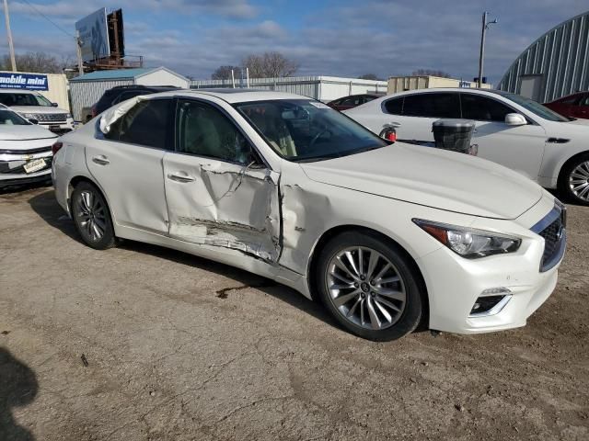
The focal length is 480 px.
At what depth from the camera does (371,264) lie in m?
2.99

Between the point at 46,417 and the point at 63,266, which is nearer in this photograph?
the point at 46,417

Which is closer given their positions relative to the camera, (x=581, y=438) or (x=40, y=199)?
(x=581, y=438)

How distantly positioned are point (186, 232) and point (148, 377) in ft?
4.82

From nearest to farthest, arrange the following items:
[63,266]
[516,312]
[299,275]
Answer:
[516,312], [299,275], [63,266]

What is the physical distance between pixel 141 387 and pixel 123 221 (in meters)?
2.14

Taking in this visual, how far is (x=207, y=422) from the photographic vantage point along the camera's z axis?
243cm

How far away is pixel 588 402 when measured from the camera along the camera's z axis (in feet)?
8.26

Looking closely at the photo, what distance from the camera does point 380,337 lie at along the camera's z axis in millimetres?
3070

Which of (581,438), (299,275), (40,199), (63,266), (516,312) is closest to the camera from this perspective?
(581,438)

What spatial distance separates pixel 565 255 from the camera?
15.1 feet

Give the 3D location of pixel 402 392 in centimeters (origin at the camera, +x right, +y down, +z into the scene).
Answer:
(60, 96, 264)

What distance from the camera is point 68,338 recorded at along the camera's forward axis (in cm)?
324

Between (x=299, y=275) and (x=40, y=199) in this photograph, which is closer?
(x=299, y=275)

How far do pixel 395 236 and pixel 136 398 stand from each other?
5.64ft

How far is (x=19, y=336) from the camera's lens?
3.27m

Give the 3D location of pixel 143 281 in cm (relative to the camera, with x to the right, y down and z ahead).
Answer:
(-132, 53, 415)

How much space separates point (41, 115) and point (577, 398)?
568 inches

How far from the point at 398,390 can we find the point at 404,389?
4 centimetres

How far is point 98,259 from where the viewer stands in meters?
4.69

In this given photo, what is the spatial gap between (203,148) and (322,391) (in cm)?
215

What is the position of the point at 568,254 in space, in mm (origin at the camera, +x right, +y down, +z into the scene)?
(2668, 327, 4648)

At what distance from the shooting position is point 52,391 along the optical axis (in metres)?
2.68
